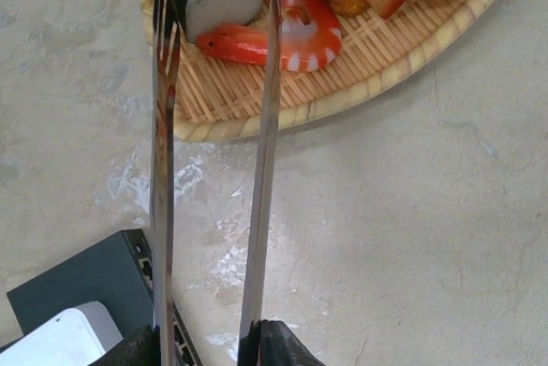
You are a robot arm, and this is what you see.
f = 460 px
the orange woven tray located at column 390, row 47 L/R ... right
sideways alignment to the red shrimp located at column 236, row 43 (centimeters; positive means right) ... 0.7
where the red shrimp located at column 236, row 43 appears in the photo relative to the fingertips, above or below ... above
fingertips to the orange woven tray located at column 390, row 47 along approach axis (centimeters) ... 15.0
